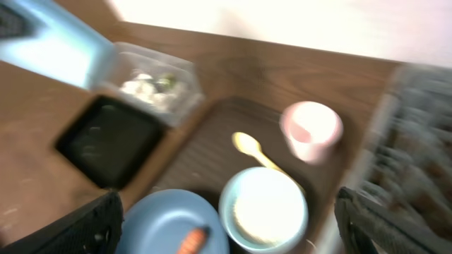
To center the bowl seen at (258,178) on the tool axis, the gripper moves 5.4 centimetres right and 16.1 centimetres down.
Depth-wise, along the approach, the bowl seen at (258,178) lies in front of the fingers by 23.0 centimetres.
